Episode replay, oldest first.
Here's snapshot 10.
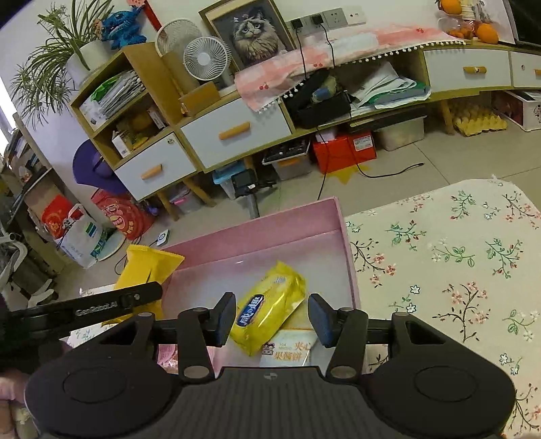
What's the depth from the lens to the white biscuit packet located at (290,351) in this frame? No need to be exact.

0.18 m

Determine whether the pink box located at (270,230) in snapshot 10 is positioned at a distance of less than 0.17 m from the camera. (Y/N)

N

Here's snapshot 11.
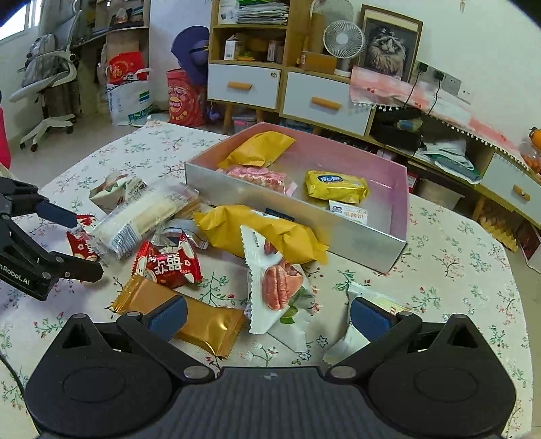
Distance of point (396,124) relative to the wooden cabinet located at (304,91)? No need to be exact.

0.39 m

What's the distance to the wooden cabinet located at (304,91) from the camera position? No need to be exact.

0.90 m

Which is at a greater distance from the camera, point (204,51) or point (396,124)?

point (204,51)

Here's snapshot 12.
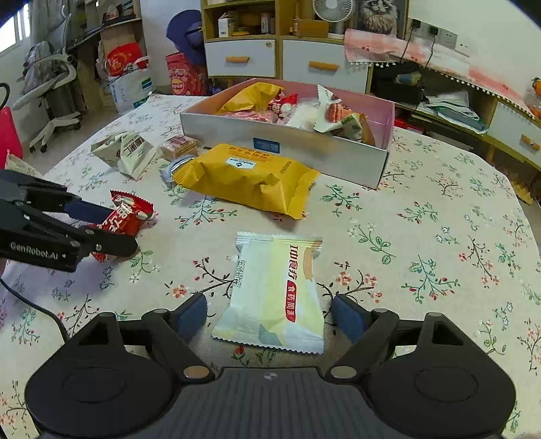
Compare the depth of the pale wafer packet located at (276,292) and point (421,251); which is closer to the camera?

the pale wafer packet located at (276,292)

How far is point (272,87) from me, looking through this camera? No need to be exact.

0.35 m

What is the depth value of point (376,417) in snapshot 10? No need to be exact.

0.04 m

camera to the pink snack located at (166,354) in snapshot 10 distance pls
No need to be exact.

0.21 m

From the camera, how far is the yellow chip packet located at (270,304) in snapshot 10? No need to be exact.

0.21 m

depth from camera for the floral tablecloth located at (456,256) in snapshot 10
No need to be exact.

0.19 m

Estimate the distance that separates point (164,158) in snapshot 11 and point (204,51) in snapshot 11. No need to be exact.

0.99 m

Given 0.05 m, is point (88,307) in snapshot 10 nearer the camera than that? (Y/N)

N

